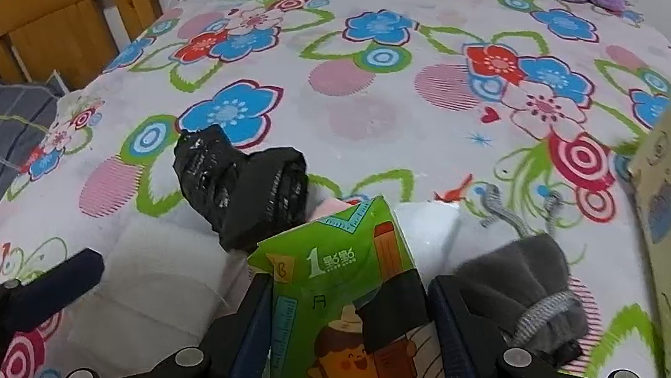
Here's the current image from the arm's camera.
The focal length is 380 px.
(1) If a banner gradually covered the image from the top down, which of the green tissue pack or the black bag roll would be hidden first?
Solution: the black bag roll
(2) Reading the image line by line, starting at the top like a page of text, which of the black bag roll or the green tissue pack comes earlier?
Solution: the black bag roll
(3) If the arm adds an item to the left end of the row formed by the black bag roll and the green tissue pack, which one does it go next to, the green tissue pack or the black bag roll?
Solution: the black bag roll
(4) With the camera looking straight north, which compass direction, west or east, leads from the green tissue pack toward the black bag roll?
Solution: west
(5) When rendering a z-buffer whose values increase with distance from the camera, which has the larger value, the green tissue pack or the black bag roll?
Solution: the black bag roll
